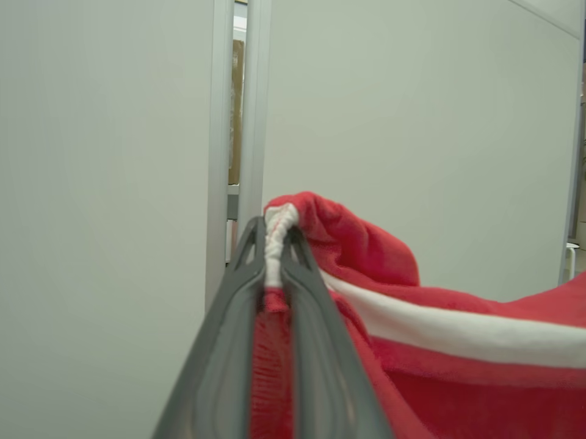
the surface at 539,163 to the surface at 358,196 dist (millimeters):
587
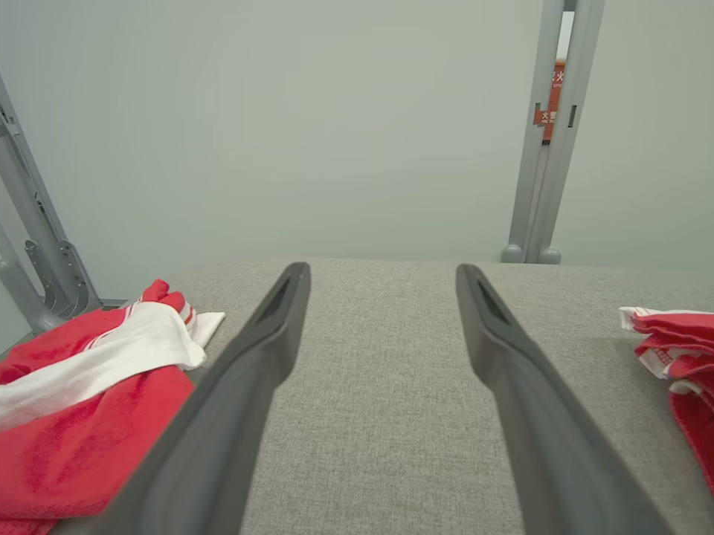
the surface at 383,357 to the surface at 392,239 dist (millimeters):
468
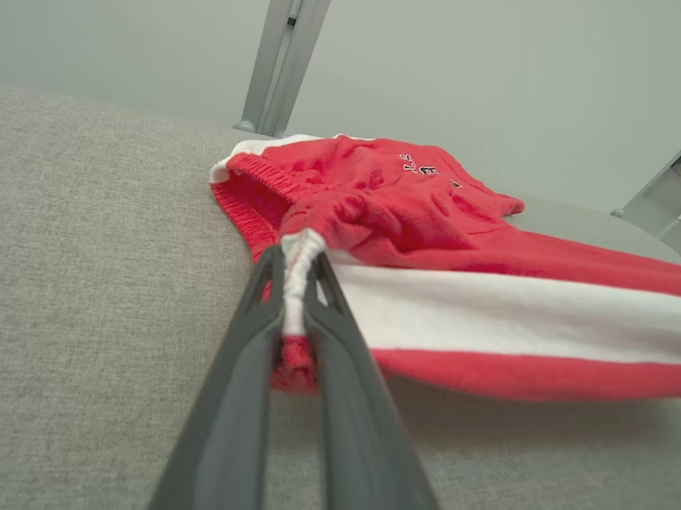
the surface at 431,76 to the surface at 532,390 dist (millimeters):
621
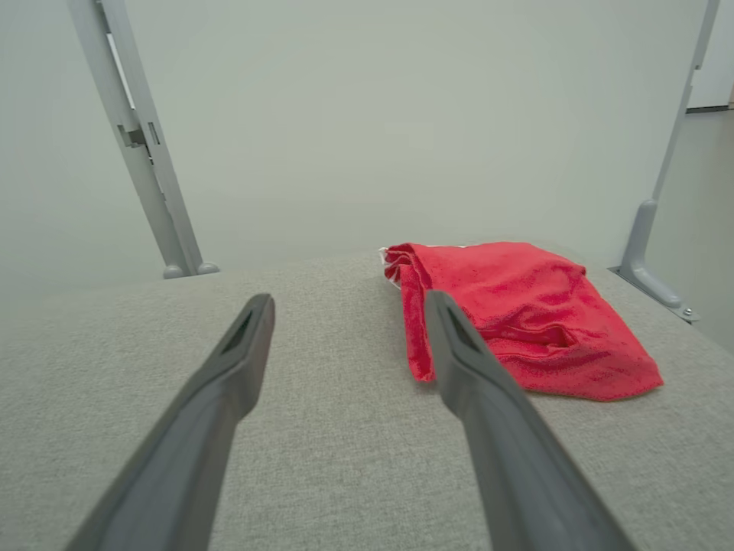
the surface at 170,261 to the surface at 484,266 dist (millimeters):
631
